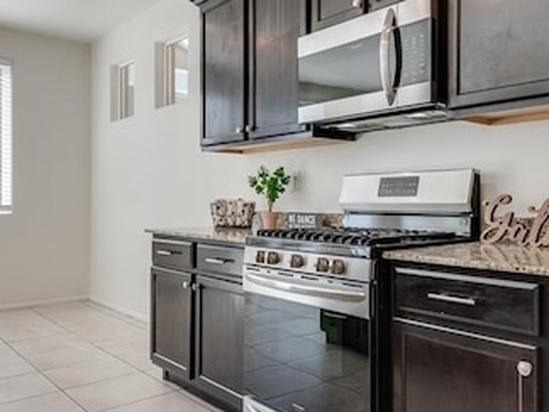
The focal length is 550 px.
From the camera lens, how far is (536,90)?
1.73 m

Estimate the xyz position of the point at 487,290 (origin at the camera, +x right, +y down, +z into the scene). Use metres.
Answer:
(0.63, 0.25, 1.58)

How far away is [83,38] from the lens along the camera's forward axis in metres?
5.63

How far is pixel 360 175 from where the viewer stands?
9.01 ft

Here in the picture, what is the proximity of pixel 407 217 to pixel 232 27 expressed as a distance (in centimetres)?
152

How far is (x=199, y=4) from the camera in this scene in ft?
11.3

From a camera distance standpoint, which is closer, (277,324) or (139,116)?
(277,324)

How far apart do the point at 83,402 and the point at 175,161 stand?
6.42 feet

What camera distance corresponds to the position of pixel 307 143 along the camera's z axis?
307cm

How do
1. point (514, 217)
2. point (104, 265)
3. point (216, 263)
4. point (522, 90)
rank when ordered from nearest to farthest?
point (522, 90)
point (514, 217)
point (216, 263)
point (104, 265)

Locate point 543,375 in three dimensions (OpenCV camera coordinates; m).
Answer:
(0.73, 0.46, 1.45)

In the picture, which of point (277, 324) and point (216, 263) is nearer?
point (277, 324)

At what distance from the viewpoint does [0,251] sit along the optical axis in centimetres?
538

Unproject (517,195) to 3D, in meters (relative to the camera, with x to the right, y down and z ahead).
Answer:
(0.97, -0.04, 2.11)

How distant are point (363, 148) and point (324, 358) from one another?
117 cm

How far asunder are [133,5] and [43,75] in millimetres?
1446

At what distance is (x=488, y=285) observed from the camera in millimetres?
1572

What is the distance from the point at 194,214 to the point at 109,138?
5.86ft

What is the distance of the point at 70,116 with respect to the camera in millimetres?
5713

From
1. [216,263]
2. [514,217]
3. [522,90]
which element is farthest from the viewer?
[216,263]

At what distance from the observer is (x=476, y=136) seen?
88.7 inches

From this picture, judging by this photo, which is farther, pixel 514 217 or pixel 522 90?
pixel 514 217

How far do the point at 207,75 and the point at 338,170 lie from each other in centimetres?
107
